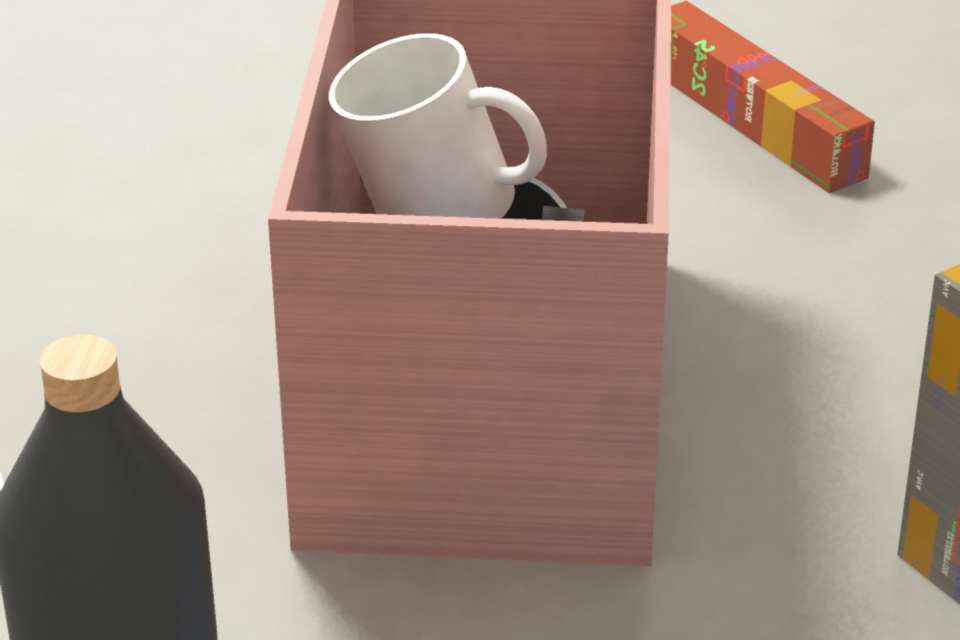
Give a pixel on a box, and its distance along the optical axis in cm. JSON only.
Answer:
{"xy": [769, 101], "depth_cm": 160.8}

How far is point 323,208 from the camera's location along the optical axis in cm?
131.5

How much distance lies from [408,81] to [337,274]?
0.190 m

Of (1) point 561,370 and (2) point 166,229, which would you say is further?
(2) point 166,229

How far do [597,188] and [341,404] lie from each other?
322mm

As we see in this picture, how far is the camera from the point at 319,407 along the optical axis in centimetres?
122.9

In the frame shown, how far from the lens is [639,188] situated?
4.855ft

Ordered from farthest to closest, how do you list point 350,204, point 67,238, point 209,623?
point 67,238, point 350,204, point 209,623

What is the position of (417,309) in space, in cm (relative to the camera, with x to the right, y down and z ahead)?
(-3.2, -0.5, 118.7)

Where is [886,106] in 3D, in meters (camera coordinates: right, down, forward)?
(0.294, -0.154, 1.681)

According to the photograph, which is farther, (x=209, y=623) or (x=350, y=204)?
(x=350, y=204)

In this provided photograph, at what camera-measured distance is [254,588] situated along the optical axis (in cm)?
126.4

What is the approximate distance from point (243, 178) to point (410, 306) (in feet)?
1.466

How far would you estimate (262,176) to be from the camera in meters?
1.607

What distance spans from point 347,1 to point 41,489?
539mm

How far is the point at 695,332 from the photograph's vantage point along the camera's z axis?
145.5 centimetres

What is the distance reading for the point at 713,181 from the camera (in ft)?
5.246

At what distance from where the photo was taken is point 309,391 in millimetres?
1223
